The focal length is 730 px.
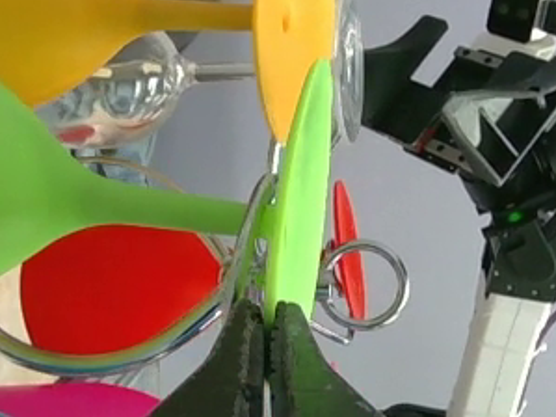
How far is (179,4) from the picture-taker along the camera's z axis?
0.225 metres

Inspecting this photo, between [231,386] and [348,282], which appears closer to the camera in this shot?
[231,386]

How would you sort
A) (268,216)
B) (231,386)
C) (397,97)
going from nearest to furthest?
1. (231,386)
2. (268,216)
3. (397,97)

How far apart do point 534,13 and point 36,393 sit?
430 mm

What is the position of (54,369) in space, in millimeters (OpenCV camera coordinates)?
(-88, 63, 283)

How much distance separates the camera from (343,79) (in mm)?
329

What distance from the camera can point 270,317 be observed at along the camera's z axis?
134 mm

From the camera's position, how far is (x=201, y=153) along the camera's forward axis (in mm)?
1002

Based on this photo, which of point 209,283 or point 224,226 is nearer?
point 224,226

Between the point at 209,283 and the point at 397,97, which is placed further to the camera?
the point at 397,97

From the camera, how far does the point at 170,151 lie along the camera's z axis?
1.008m

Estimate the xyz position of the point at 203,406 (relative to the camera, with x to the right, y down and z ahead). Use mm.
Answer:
(-9, 25, 90)

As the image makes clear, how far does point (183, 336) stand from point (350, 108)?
133mm

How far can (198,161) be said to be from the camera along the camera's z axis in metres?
1.006

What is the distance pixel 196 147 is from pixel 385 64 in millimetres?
503

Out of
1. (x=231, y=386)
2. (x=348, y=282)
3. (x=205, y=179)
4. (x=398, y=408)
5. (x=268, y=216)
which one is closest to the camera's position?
(x=231, y=386)

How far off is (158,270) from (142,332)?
0.106 ft

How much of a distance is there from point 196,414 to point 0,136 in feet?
0.288

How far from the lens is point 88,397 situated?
33.1 centimetres

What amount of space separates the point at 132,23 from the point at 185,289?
171mm

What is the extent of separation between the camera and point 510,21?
554mm

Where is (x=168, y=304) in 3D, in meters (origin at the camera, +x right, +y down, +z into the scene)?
(-0.055, 0.048, 0.364)

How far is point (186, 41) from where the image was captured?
730mm
